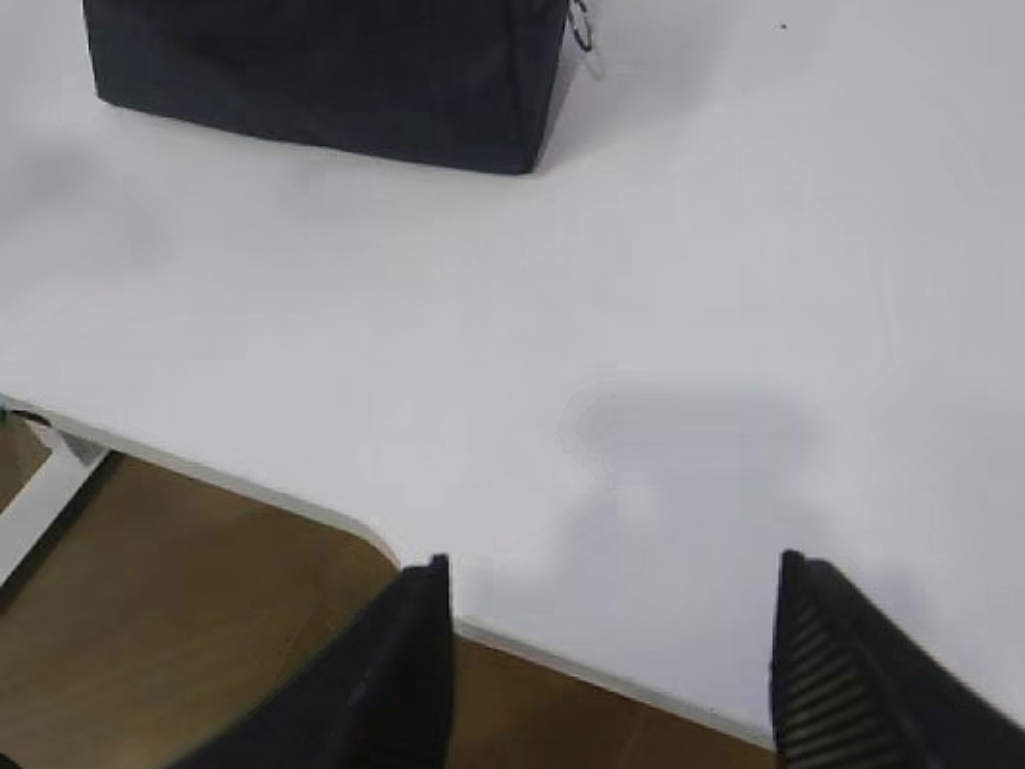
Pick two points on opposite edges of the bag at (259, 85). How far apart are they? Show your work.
Actual size ≈ 23.9 cm
Edge pixels: (97, 85), (551, 85)
Size in the image = 551 - 97 = 454 px
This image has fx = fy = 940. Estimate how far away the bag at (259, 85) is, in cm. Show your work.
Distance = focal length × actual size / size in the image = 940 × 23.9 / 454 = 49.5 cm
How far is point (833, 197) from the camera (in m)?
0.513
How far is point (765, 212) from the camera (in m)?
0.503
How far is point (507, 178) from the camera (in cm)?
50.4
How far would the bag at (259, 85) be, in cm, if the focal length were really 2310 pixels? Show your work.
Distance = focal length × actual size / size in the image = 2310 × 23.9 / 454 = 121.6 cm
